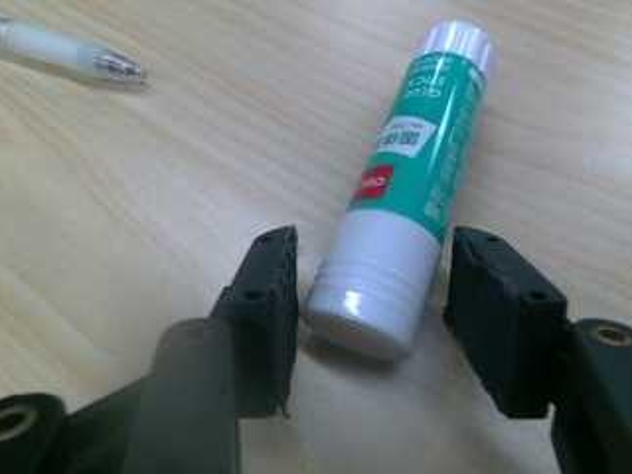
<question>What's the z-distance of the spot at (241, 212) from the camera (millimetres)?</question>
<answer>Somewhere near 125 mm.</answer>
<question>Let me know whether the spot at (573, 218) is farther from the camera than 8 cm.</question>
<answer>yes</answer>
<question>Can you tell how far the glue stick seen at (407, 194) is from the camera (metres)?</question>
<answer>0.095 m or so.</answer>
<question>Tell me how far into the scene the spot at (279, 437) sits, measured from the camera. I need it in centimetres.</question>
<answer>Looks like 9.6 cm.</answer>
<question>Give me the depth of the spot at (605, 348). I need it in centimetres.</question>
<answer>Estimated at 6.1 cm.</answer>
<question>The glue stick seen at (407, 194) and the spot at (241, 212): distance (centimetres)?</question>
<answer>Roughly 5.2 cm in a straight line.</answer>
